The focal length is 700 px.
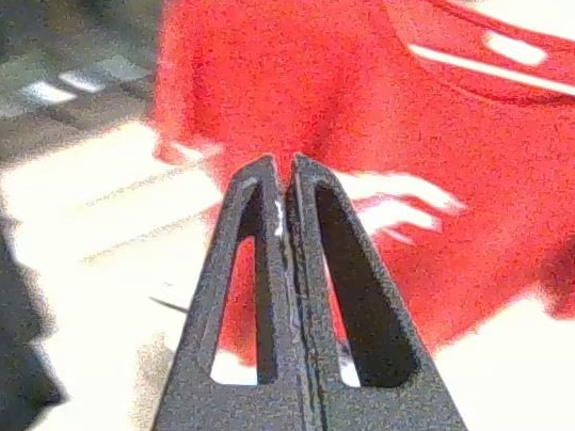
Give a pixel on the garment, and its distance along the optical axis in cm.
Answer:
(476, 136), 57.8 cm

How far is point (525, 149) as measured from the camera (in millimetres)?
580

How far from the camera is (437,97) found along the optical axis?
56.9cm

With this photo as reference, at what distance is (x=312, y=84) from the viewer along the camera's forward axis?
60.1 cm

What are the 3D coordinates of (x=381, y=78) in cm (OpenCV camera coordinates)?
(7.5, -11.2, 57.4)

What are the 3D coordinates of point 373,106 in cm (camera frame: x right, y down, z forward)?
(7.1, -9.3, 59.4)

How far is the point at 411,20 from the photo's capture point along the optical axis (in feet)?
1.747

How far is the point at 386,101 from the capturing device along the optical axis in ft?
1.926

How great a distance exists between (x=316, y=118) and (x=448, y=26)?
0.144 metres

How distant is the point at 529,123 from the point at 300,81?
0.616 feet

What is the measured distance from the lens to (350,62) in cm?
57.1

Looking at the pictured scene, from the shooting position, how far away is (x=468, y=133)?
0.579m

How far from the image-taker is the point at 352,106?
60.1cm
